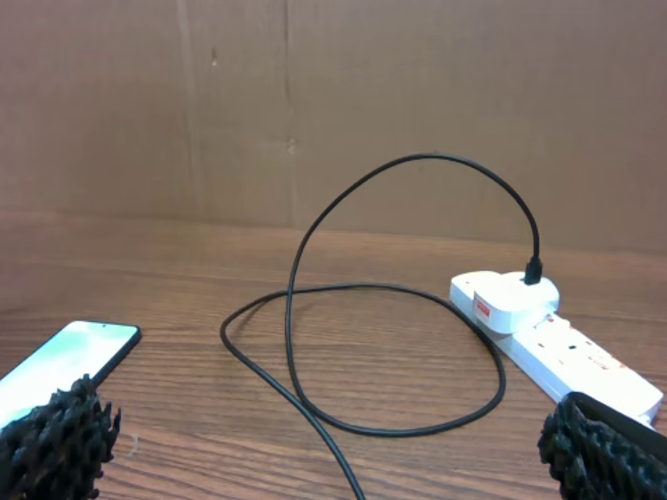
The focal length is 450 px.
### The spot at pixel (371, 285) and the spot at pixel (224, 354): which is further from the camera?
spot at pixel (371, 285)

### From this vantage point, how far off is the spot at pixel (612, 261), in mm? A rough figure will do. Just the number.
551

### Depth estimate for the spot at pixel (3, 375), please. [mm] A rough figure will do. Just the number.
378

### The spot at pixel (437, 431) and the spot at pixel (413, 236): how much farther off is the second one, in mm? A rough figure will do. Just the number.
305

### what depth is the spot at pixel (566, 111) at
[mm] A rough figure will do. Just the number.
527

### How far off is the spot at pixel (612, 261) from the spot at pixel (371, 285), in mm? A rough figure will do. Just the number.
308

